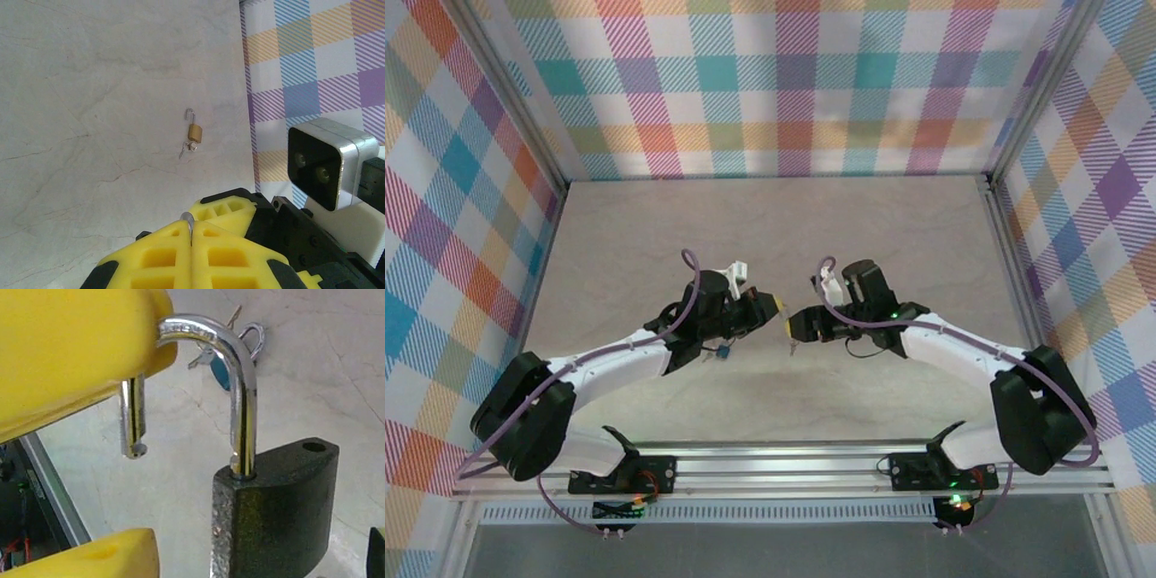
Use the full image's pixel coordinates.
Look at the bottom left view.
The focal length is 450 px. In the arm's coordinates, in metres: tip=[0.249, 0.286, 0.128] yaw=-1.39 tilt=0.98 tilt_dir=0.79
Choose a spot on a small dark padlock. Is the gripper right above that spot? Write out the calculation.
Small dark padlock: pixel (273, 522)
Spot straight below the gripper: (263, 551)
Error right in the image ≈ 0.006 m
Error up in the image ≈ 0.006 m
Image right, in the arm's axes = (cos(yaw), sin(yaw)) = (cos(-1.39), sin(-1.39)) = (0.180, -0.984)
Image up, in the arm's axes = (-sin(yaw), cos(yaw)) = (0.984, 0.180)
Move = error right * image right + error up * image up = 0.006 * (0.180, -0.984) + 0.006 * (0.984, 0.180) = (0.007, -0.005) m
Target = tip + move = (0.249, 0.286) + (0.007, -0.005) = (0.256, 0.281) m
Distance to move = sqrt(0.007^2 + (-0.005)^2) = 0.009 m
Lined up (within 0.02 m)? 0.009 < 0.02, so yes
